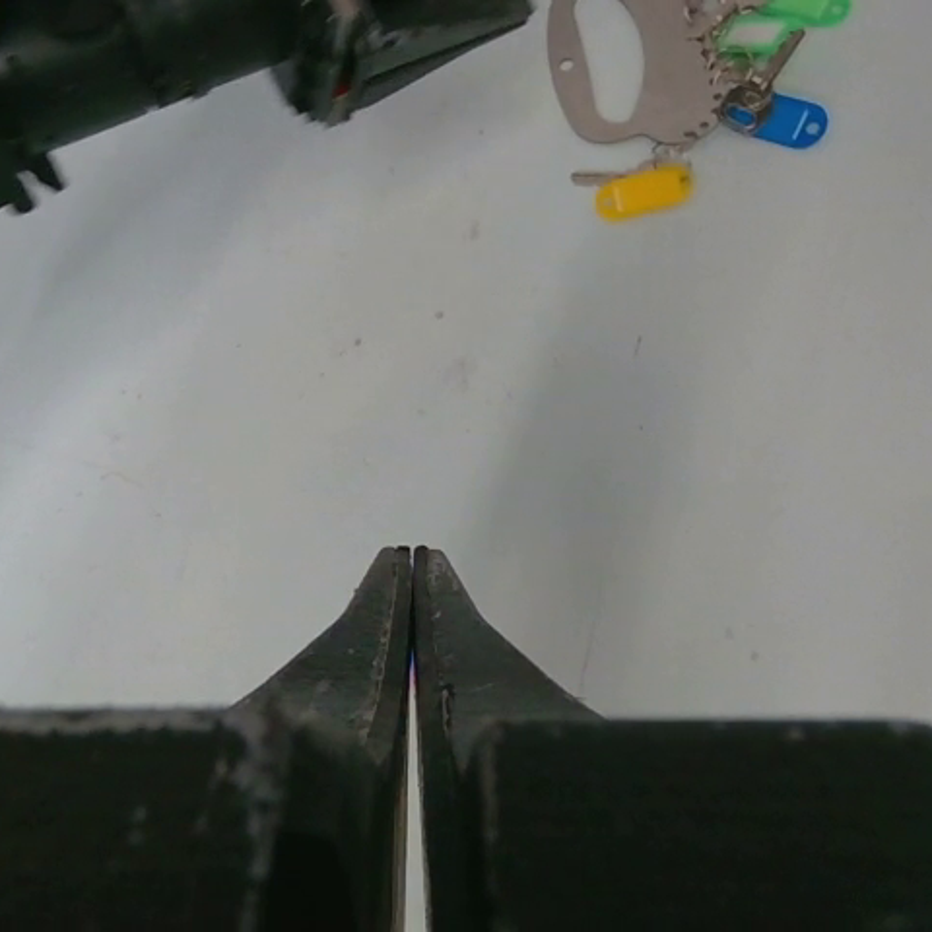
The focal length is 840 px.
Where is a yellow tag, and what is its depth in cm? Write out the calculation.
Position in the image: (653, 189)
Edge pixels: (596, 205), (689, 180)
Apparent size = √((689 − 596)² + (205 − 180)²) = 96 px
Real size ≈ 4.7 cm
Distance = focal length × real size ÷ apparent size = 840 × 4.7 ÷ 96 = 41.1 cm
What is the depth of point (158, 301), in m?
0.512
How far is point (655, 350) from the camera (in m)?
0.398
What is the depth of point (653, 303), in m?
0.406
